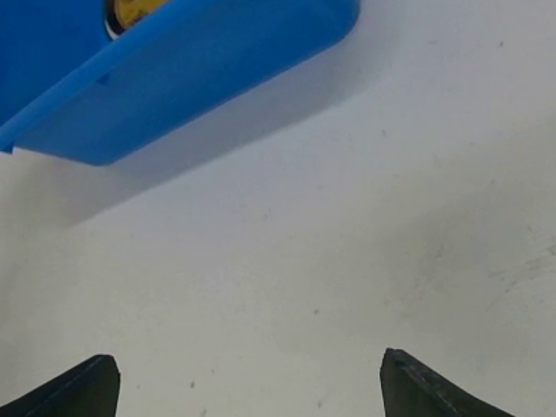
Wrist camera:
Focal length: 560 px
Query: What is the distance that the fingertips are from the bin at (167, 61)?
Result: 34.2 centimeters.
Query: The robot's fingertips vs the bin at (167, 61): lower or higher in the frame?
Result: Lower.
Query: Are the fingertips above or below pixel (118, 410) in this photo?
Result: Above.
